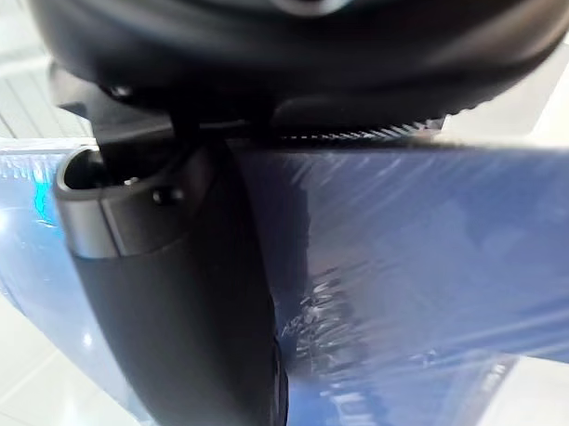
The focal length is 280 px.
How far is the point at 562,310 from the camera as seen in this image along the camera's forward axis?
0.086 m

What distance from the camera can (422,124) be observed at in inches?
2.65

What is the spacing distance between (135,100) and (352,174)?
5.3 cm

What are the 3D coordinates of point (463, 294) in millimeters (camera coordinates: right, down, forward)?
(56, 26, 87)

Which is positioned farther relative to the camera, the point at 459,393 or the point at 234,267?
the point at 459,393

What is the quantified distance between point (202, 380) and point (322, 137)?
0.222ft

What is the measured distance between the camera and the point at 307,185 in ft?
0.255

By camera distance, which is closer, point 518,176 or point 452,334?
point 518,176

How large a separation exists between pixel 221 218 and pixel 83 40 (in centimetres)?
4.1

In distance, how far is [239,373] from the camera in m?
0.075

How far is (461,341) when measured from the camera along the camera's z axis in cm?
9.9

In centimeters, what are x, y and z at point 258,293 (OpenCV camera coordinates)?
(-0.7, 2.4, 8.2)

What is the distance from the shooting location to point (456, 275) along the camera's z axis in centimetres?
8.4

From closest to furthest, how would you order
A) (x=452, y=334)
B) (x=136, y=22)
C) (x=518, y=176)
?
1. (x=136, y=22)
2. (x=518, y=176)
3. (x=452, y=334)

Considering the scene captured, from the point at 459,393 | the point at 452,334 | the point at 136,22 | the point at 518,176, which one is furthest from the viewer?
the point at 459,393

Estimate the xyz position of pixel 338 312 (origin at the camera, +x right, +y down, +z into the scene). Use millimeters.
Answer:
(20, 37, 102)

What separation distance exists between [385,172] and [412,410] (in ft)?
0.450

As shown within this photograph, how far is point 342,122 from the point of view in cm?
6.2

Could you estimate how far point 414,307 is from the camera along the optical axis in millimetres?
93

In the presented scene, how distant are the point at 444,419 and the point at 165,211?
17.4 centimetres

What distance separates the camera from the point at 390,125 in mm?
64

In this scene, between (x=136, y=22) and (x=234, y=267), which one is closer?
(x=136, y=22)
